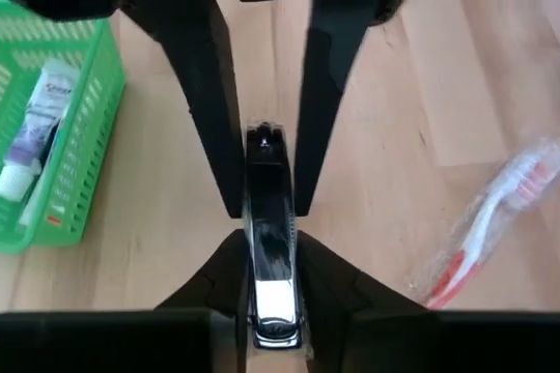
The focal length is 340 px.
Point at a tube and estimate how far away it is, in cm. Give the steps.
Location: (34, 124)
Opposite edges: (7, 199), (66, 63)
Span in the image = sqrt((66 - 7)^2 + (199 - 63)^2) = 148 px
Physical span: about 9.8 cm
Distance from the camera = focal length * physical span / span in the image = 340 * 9.8 / 148 = 22.5 cm
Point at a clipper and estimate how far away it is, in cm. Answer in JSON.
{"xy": [277, 295], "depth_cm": 8.1}
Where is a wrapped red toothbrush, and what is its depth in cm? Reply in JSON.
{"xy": [491, 233], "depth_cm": 18.0}
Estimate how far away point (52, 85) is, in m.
0.219
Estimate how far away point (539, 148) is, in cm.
19.2
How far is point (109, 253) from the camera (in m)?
0.200
